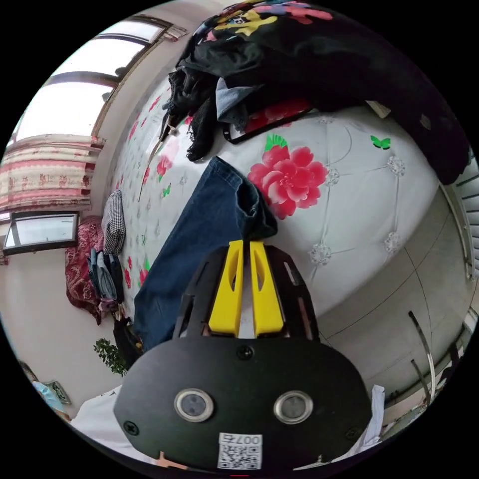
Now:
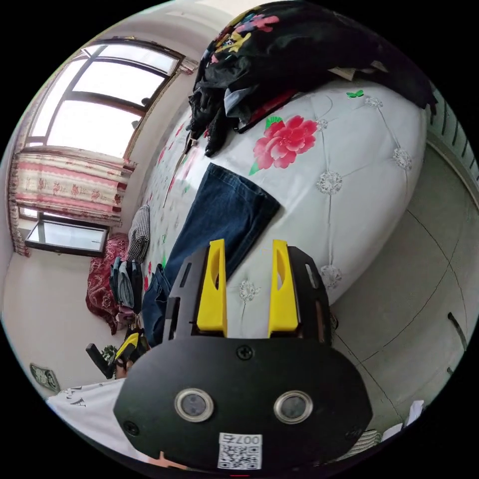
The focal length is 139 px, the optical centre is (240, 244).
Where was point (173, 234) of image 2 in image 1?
[155, 240]
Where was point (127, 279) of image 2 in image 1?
[107, 273]
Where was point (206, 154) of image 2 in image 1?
[188, 156]
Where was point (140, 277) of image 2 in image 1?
[119, 268]
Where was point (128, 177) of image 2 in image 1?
[96, 155]
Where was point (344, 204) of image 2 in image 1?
[325, 277]
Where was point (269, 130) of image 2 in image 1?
[269, 155]
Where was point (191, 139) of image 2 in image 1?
[169, 126]
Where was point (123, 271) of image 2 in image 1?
[102, 265]
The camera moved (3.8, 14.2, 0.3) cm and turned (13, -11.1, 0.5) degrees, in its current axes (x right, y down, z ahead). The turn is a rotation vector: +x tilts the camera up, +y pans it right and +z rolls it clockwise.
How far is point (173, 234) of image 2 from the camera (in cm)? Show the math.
Match in image 1: (155, 240)
Lens distortion: too large to triangulate
Estimated depth ≈ 51.9 cm
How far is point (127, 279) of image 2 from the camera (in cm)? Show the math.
Match in image 1: (107, 273)
Lens distortion: too large to triangulate
Estimated depth ≈ 90.6 cm
